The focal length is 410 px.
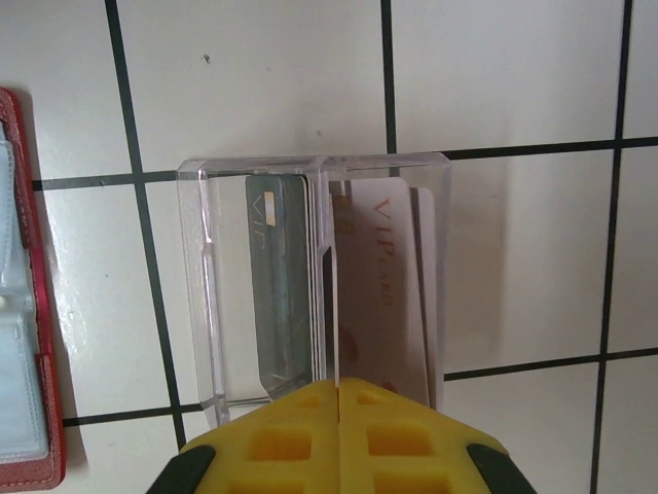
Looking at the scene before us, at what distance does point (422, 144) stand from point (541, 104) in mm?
53

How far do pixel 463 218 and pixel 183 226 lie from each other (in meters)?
0.12

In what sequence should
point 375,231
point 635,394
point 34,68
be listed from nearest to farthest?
point 375,231 → point 34,68 → point 635,394

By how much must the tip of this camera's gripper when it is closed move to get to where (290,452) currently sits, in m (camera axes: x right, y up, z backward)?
(-0.009, -0.001, 0.021)

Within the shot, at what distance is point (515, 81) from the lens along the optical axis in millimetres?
164

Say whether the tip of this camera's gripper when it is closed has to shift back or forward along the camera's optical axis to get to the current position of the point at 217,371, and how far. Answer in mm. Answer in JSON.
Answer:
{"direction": "forward", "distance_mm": 81}

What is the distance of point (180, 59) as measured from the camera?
5.88 inches

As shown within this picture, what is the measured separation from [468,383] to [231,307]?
114 millimetres

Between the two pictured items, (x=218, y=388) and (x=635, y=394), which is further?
(x=635, y=394)

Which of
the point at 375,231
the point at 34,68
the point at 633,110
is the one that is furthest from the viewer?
the point at 633,110

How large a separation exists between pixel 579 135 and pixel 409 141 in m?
0.07

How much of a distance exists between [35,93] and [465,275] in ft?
0.60

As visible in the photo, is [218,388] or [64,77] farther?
[218,388]

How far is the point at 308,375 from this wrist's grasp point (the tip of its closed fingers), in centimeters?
1.2

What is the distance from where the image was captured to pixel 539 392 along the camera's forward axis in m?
0.19

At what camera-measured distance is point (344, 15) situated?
0.15m

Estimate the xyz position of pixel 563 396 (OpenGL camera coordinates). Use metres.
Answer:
(0.114, -0.070, -0.195)

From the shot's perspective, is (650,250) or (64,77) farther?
(650,250)

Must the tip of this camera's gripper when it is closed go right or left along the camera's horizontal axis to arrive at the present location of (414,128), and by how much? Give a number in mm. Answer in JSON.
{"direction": "right", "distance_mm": 33}

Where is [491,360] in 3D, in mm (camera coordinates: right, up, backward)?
(76, -51, -187)

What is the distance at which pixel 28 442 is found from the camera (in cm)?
16.5

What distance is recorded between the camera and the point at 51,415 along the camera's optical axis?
165 millimetres

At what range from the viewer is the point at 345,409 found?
75mm

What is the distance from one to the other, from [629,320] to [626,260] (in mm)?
30

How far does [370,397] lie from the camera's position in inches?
3.14

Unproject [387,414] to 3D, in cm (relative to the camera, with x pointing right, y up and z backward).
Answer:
(1.0, -2.9, -7.3)

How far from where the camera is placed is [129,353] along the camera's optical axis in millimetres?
169
